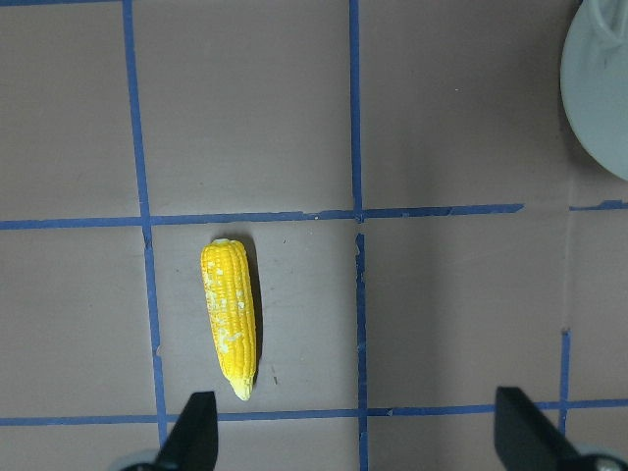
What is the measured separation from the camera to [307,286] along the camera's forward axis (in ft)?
1.722

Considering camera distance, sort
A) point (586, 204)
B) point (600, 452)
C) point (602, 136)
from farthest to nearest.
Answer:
1. point (600, 452)
2. point (586, 204)
3. point (602, 136)

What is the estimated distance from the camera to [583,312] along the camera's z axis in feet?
1.737

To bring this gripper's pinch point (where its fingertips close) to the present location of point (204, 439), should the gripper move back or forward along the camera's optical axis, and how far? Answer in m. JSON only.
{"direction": "back", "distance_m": 0.029}

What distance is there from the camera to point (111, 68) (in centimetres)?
48.9

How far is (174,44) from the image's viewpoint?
1.593ft

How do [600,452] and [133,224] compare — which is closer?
[133,224]

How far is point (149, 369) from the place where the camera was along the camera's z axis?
21.21 inches

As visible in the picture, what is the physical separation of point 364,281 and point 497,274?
5.99 inches

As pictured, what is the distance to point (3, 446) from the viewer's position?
552 millimetres

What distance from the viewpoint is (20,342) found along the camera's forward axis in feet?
1.749

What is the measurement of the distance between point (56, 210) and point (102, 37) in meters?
0.196

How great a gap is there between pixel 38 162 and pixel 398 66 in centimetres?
40.9

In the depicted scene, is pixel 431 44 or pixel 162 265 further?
pixel 162 265

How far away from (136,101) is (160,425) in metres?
0.379

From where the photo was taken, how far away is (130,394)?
54.3cm

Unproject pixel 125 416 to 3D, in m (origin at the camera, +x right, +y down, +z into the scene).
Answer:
(-0.230, 0.216, 0.547)

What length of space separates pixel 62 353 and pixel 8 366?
0.222ft

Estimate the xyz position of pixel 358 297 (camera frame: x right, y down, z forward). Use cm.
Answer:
(4.9, 7.0, 52.7)

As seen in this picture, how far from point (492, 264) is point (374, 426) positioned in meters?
0.238

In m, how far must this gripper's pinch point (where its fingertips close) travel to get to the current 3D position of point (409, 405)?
0.423

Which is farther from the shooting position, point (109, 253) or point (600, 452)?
point (600, 452)

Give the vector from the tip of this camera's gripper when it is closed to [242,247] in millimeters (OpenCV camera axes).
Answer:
(-92, -46, 330)

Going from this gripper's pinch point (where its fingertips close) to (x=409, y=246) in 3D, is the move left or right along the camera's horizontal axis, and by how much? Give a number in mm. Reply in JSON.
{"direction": "right", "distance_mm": 93}

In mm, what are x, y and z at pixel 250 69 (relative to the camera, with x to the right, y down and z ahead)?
(-71, -181, 489)

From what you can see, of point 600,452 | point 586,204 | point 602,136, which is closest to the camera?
point 602,136

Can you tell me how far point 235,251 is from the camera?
48.2 cm
